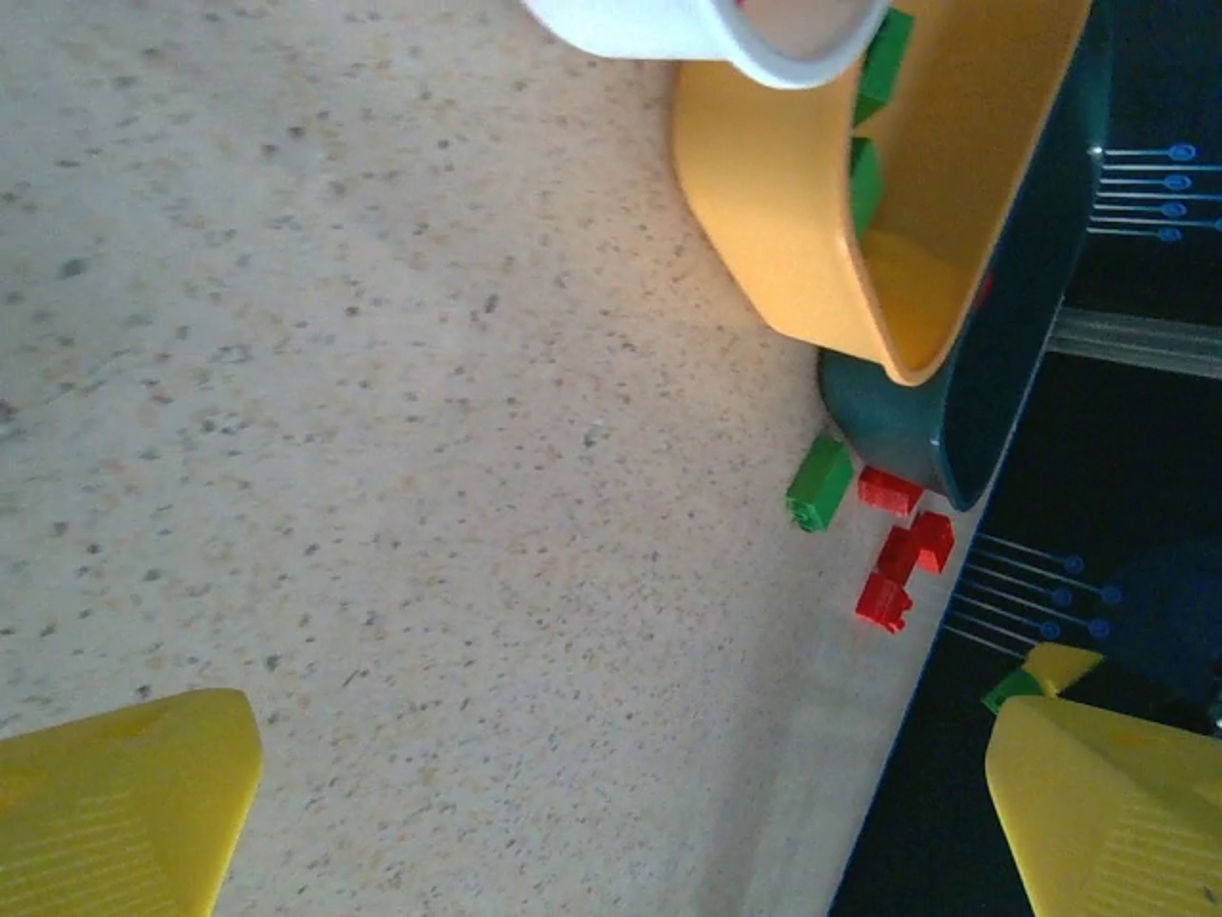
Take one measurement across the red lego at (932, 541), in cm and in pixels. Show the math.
Actual size ≈ 4.7 cm
Edges: (932, 512), (932, 572)
Size in pixels = 572 - 512 = 60 px
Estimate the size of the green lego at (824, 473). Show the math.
Actual size ≈ 4.6 cm
Edges: (800, 523), (840, 443)
Size in pixels = √((840 - 800)² + (523 - 443)²) = 89 px
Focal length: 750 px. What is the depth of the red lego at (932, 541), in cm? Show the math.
Depth = focal length × actual size / size in pixels = 750 × 4.7 / 60 = 58.8 cm
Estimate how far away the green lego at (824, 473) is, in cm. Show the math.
Depth = focal length × actual size / size in pixels = 750 × 4.6 / 89 = 38.8 cm
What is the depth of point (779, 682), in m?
0.445
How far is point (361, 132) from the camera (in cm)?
15.9
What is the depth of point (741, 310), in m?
0.298
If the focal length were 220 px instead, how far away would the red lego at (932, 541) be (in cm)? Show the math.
Depth = focal length × actual size / size in pixels = 220 × 4.7 / 60 = 17.2 cm
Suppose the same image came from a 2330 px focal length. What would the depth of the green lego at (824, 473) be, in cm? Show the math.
Depth = focal length × actual size / size in pixels = 2330 × 4.6 / 89 = 120.4 cm
